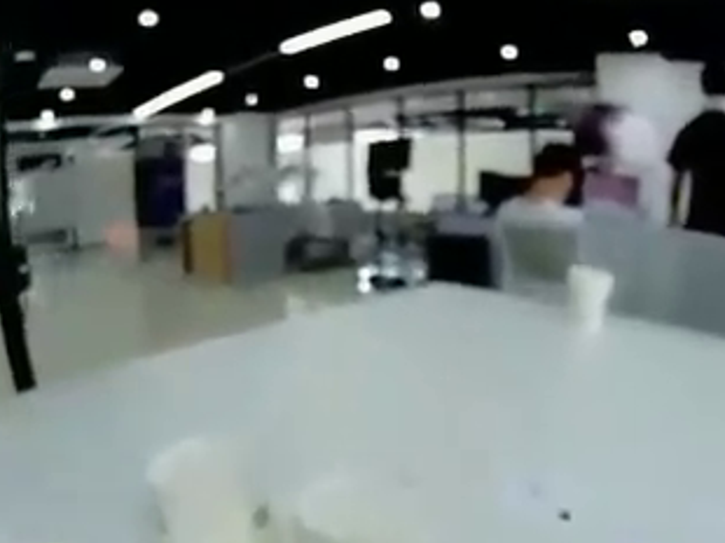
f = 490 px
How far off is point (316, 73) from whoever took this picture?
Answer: From where the picture was taken, point (316, 73) is about 567.1 cm away.
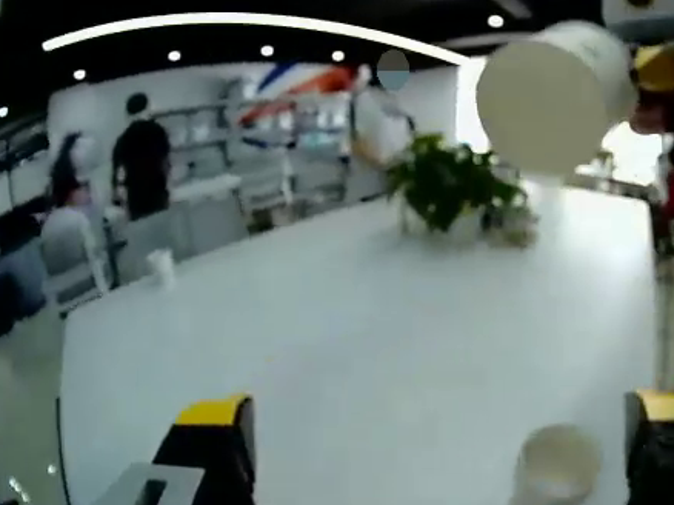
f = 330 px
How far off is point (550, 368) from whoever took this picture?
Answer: From where the picture was taken, point (550, 368) is about 38.0 cm away.
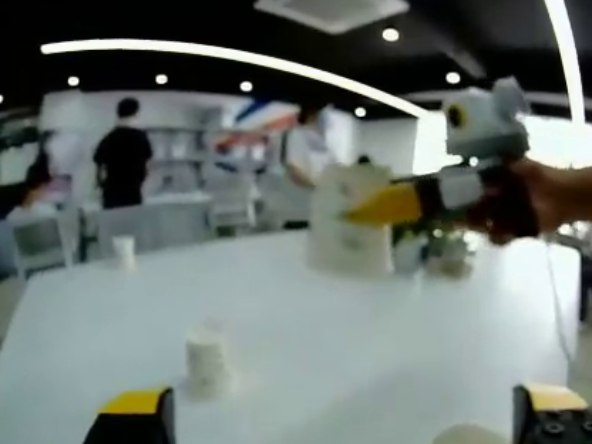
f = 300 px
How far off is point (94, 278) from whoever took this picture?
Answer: From where the picture was taken, point (94, 278) is about 73.8 cm away.
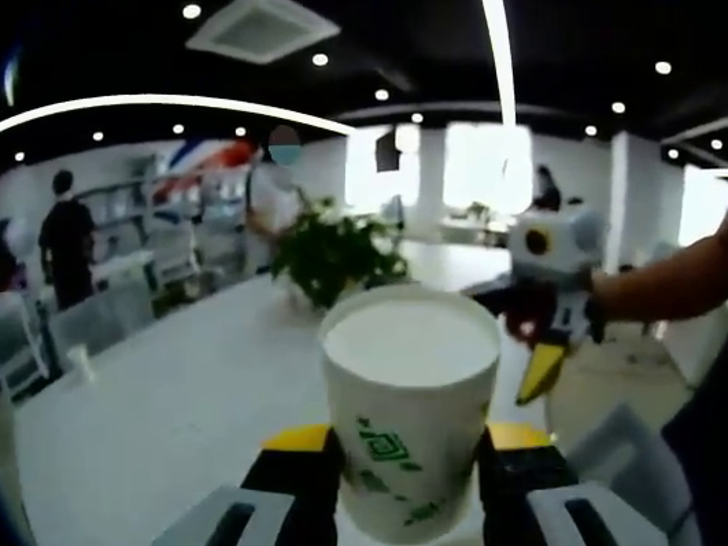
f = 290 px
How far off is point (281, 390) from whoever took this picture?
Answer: From where the picture was taken, point (281, 390) is about 53.6 cm away.
